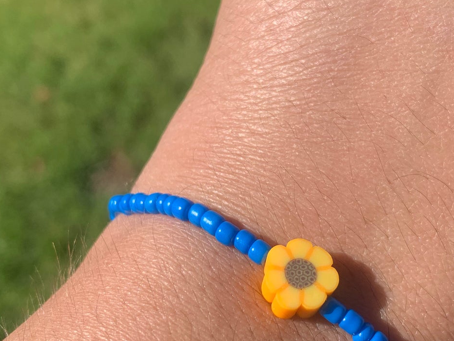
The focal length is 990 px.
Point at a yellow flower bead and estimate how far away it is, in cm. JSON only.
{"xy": [298, 279], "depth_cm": 12.9}
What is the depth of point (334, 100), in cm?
15.2
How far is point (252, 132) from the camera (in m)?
0.151
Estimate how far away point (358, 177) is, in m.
0.146
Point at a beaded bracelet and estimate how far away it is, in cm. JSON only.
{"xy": [304, 298], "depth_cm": 12.9}
